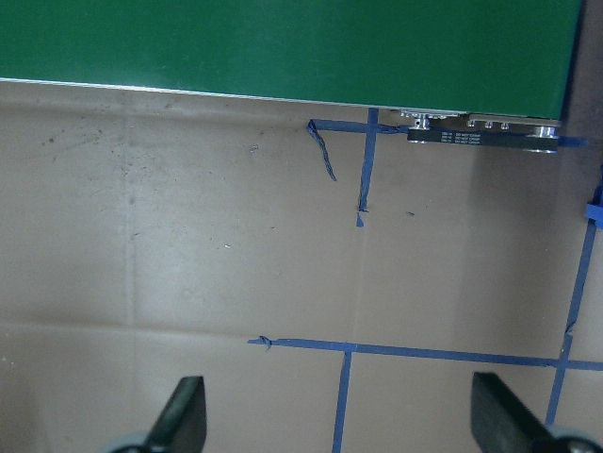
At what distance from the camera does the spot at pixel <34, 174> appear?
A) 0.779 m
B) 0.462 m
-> B
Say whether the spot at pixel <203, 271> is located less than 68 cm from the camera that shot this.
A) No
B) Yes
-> B
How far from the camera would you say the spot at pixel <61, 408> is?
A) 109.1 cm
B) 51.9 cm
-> B
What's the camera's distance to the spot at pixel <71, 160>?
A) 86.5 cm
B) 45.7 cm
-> B
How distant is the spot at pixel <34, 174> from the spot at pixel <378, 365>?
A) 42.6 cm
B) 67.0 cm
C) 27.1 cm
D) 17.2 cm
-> A
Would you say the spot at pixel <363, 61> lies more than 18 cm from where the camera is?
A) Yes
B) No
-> A
